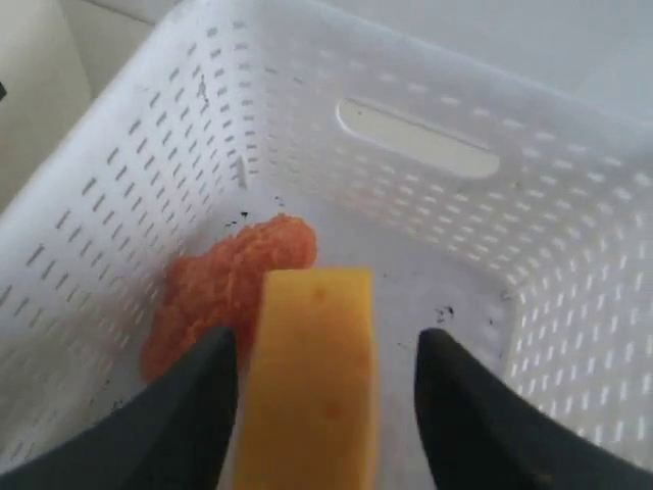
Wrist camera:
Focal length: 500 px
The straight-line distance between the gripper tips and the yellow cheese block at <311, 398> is 0.4 inches.
